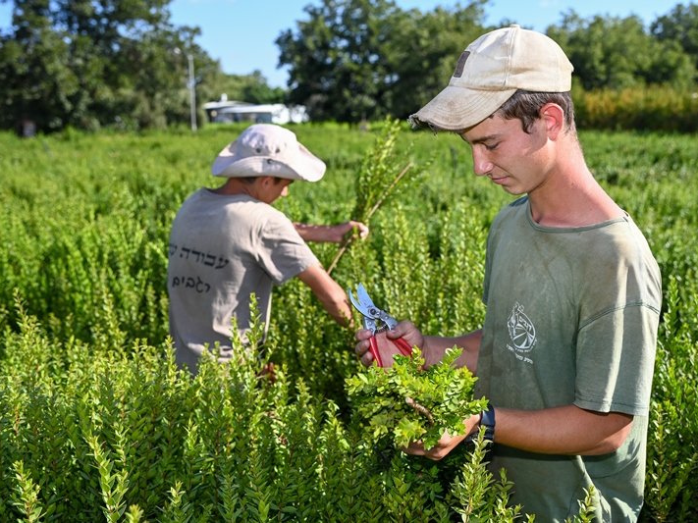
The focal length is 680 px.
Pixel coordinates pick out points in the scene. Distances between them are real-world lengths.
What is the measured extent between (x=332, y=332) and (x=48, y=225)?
11.9 feet

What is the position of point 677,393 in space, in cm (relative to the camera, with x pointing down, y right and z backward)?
(51, 128, -265)

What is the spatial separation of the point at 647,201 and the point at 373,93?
5302 centimetres

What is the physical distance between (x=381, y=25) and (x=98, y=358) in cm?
6360

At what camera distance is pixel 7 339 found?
2.98 meters

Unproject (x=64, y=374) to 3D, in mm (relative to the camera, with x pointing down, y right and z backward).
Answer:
(461, -1162, -2768)

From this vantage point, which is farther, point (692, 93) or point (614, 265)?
point (692, 93)

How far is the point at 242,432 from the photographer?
1963 millimetres

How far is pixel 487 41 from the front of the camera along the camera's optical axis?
1.65 metres

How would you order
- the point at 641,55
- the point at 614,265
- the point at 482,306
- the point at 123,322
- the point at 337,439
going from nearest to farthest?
the point at 614,265, the point at 337,439, the point at 482,306, the point at 123,322, the point at 641,55

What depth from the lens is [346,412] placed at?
3.93 meters

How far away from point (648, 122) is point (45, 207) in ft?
96.0

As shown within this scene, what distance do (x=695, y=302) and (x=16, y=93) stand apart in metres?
48.1

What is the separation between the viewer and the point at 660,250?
5.35 meters

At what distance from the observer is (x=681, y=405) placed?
2682 millimetres

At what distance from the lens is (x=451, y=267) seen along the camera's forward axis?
4083 mm

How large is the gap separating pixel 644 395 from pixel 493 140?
0.68m

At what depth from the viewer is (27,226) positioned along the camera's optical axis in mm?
7087

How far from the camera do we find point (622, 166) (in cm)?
1473

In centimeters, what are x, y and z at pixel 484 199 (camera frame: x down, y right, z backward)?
(-81, 177, -892)

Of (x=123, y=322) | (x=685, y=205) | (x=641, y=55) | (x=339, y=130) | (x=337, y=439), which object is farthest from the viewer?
(x=641, y=55)

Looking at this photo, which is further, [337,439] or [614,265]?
[337,439]

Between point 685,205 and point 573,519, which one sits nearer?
point 573,519
